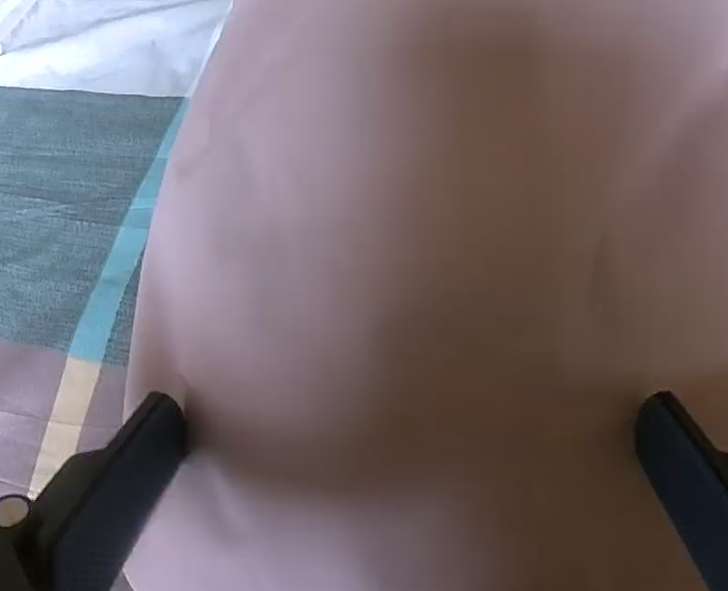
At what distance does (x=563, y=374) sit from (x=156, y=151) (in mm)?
229

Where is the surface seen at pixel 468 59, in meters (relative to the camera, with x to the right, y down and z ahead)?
(0.026, -0.060, 0.130)

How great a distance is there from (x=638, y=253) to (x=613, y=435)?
45 millimetres

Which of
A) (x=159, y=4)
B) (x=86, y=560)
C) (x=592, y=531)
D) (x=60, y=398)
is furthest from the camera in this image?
(x=159, y=4)

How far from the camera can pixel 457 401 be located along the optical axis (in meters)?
0.12

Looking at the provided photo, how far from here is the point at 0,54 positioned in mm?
297

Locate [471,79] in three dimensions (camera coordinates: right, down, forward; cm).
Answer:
(2.6, -5.3, 12.9)

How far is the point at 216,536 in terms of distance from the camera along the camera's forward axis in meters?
0.12

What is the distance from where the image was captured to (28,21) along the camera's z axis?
317 millimetres

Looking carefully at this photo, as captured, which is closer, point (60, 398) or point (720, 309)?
point (720, 309)

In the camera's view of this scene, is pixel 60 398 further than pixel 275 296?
Yes

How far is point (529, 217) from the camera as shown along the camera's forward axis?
12.5 cm

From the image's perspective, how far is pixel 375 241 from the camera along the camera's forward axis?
12.3 cm

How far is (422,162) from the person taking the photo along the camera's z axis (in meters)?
0.13

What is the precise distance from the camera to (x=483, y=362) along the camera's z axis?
0.12m

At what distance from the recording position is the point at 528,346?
0.12 m

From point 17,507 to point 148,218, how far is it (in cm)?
19.3

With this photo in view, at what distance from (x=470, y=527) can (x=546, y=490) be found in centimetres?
1.9

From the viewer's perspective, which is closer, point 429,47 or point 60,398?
point 429,47

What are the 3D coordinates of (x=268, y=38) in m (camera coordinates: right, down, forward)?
(-0.026, -0.066, 0.132)

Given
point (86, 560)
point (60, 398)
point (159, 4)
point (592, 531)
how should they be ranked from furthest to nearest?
point (159, 4)
point (60, 398)
point (592, 531)
point (86, 560)

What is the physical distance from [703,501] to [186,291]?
4.55 inches

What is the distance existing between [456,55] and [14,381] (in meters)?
0.21
